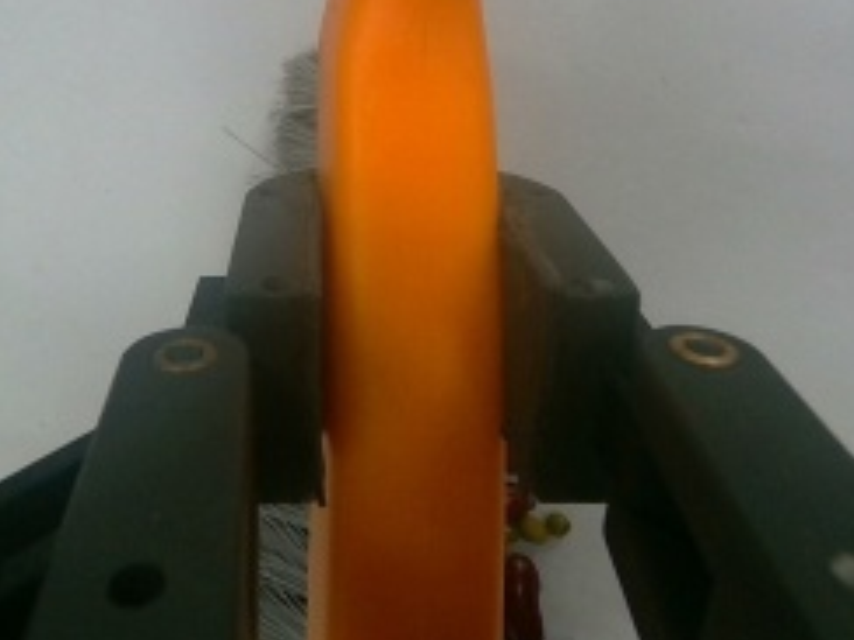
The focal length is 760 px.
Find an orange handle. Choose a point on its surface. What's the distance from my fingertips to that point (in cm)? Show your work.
Where the fingertips would meet: pixel (401, 288), depth ≈ 11.2 cm
Orange handle: pixel (407, 526), depth ≈ 8.0 cm
Ahead = object depth − fingertip depth = 8.0 − 11.2 = -3.2 cm
Right of the fingertips ≈ -0.2 cm
Down from the fingertips ≈ 2.3 cm
Distance = √(ahead² + right² + down²) = √((-3.2)² + (-0.2)² + 2.3²) = 3.9 cm
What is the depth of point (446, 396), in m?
0.086
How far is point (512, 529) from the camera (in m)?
0.144
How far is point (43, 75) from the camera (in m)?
0.184
